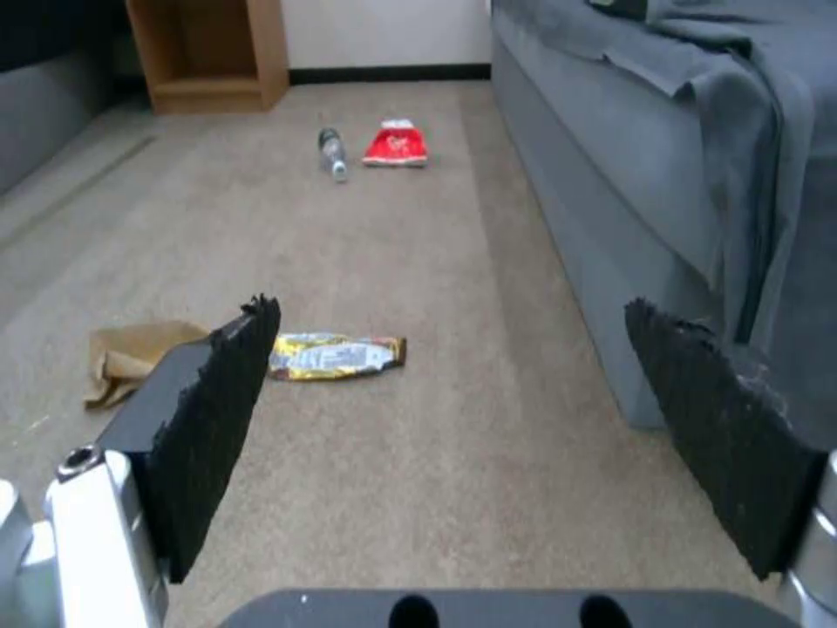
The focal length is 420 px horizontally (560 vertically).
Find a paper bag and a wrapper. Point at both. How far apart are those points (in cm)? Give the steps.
Paper bag: at (130, 357), depth ≈ 52.2 cm
Wrapper: at (336, 357), depth ≈ 56.7 cm
Gap across the image ≈ 24.7 cm
Depth gap = 56.7 - 52.2 = 4.5 cm
Total distance = √(gap across the image² + depth gap²) = √(24.7² + 4.5²) = 25.1 cm
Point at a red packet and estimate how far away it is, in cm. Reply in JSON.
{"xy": [397, 145], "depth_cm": 106.0}
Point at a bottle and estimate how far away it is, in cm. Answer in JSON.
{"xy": [332, 153], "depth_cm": 101.6}
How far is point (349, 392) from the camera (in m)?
0.537
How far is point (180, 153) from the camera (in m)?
1.177
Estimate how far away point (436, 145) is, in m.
1.166
